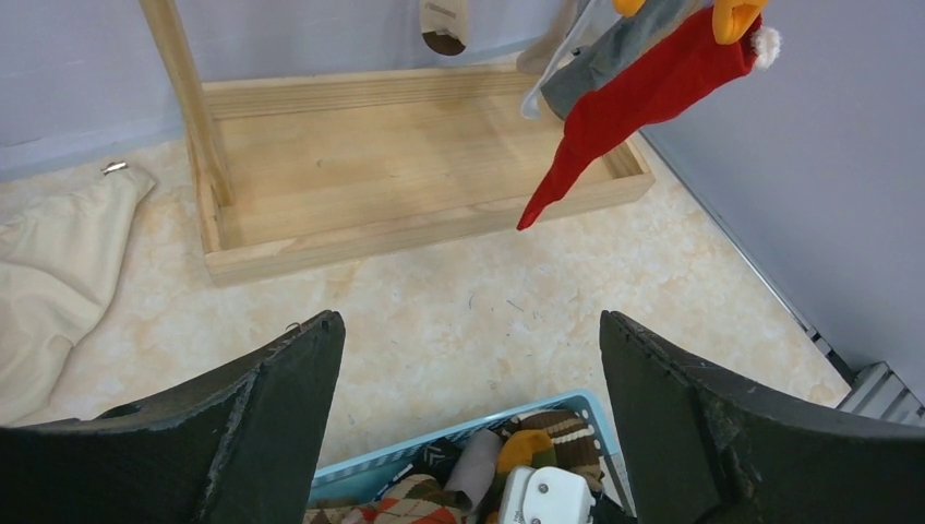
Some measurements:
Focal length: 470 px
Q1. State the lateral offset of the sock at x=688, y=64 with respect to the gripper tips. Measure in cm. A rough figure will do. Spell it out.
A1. Right eleven centimetres.

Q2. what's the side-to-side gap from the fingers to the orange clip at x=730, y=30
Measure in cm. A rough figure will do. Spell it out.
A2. Right twelve centimetres.

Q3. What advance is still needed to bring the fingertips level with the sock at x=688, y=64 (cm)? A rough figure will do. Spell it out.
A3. Fifteen centimetres.

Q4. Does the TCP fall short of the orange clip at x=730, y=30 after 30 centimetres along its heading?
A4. No.

